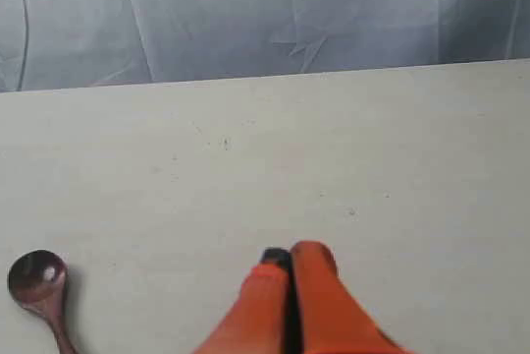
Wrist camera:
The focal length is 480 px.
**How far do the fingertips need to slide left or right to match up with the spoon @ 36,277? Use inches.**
left: 7.3 in

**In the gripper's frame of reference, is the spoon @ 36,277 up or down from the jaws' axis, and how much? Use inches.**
down: 5.5 in

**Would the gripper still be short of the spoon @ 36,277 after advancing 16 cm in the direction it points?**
yes

